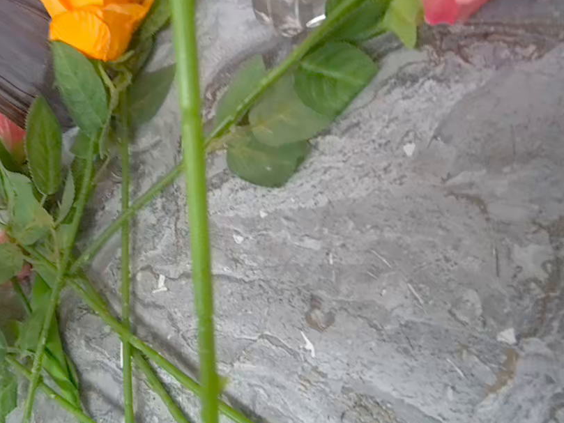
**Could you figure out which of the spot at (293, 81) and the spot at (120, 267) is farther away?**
The spot at (120, 267).

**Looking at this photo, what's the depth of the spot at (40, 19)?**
30.6 cm.

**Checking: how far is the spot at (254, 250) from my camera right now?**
27.0 cm.

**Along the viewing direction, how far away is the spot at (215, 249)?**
28.2 cm.

